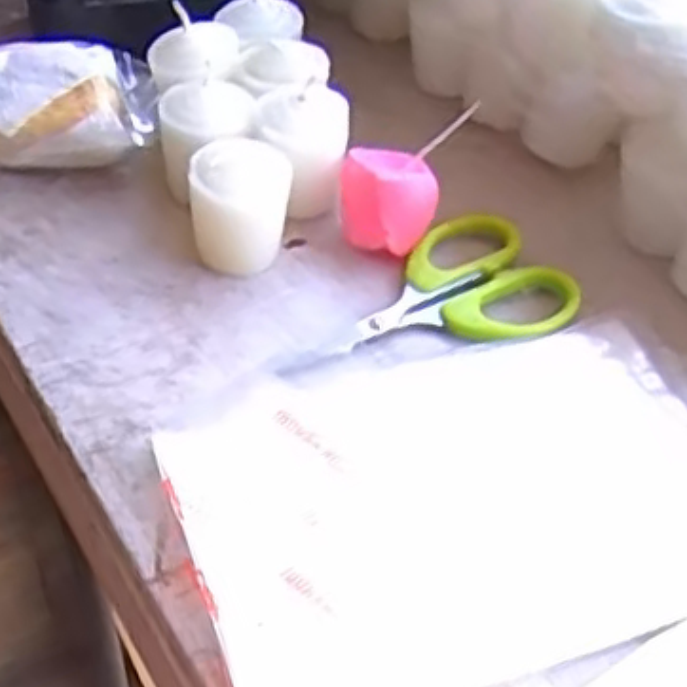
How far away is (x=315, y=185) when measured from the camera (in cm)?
42.2

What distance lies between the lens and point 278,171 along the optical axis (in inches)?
15.72

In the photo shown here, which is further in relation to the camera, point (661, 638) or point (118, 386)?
point (118, 386)

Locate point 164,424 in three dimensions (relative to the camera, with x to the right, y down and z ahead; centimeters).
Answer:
(-6.2, 2.8, 36.2)

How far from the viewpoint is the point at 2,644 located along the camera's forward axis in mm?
1008

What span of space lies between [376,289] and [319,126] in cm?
6.6

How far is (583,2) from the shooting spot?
408mm

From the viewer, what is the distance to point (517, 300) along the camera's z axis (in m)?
0.409

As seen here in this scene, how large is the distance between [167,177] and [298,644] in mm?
211

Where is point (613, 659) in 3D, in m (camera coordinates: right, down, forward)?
(0.076, 0.089, 0.304)

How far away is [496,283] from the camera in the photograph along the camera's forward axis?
412 millimetres

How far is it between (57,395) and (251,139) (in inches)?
4.81

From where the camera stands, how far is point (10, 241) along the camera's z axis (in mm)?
421

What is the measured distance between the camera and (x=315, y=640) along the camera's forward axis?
0.967ft

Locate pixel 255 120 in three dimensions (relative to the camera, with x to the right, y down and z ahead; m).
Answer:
(-0.034, -0.085, 0.414)

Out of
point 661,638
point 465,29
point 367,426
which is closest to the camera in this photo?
point 661,638

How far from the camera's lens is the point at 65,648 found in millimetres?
1050

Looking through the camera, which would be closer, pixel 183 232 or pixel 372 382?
pixel 372 382

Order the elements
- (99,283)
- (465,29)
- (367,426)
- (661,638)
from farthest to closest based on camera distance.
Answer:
1. (465,29)
2. (99,283)
3. (367,426)
4. (661,638)

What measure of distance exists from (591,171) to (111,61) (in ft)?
0.690

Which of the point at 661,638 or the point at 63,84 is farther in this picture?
the point at 63,84

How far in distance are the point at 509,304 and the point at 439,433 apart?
0.073 meters

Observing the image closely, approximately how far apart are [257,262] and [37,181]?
109mm
